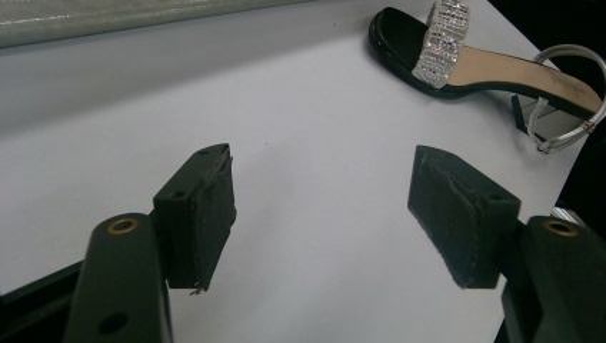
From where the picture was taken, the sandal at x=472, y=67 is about 28.8 centimeters away.
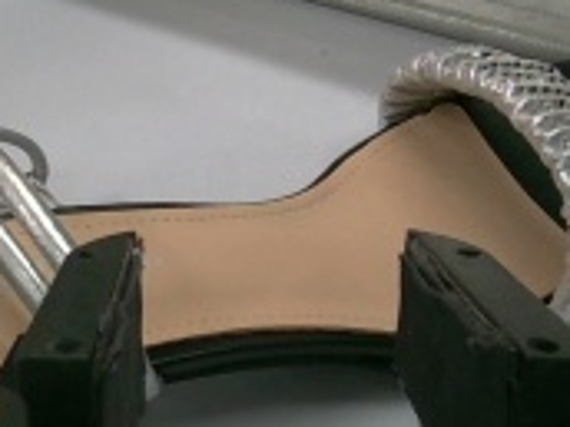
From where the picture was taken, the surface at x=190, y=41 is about 30.1 centimeters away.
